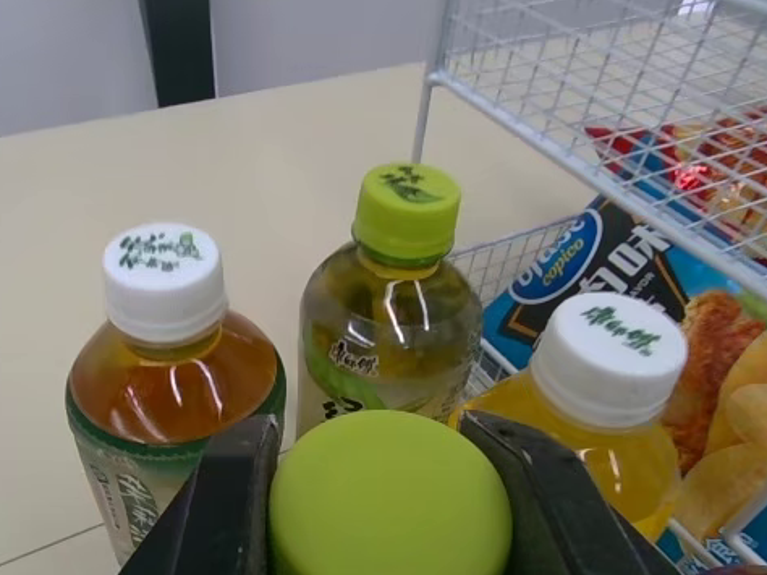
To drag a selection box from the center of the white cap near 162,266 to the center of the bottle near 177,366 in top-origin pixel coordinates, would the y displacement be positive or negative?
Positive
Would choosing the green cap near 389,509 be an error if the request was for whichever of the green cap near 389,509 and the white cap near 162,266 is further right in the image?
No
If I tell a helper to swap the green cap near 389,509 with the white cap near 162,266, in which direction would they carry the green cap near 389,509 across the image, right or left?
Left
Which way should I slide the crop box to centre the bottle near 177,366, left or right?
Left
